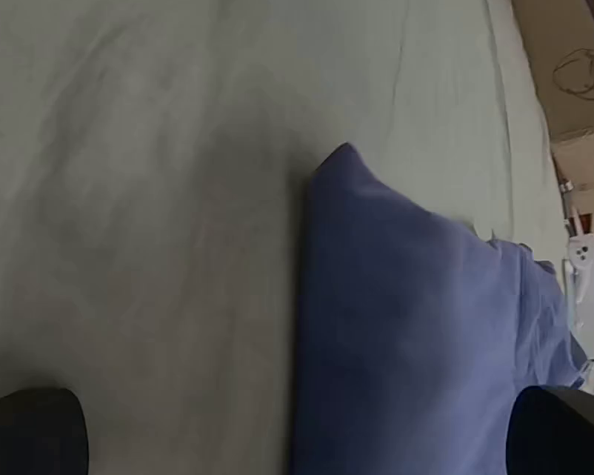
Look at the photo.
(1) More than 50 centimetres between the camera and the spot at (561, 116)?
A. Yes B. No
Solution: A
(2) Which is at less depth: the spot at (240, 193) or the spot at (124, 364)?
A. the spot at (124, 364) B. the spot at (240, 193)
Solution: A
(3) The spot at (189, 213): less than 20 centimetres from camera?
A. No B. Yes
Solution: B
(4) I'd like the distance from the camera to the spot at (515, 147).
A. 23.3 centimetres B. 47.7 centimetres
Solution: B
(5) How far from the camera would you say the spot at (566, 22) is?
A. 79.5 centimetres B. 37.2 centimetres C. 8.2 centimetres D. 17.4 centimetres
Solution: A
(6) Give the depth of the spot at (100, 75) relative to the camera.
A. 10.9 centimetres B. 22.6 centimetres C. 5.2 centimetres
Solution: A
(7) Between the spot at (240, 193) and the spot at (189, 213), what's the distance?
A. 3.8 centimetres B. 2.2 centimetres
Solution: B
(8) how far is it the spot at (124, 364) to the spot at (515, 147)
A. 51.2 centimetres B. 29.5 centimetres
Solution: A
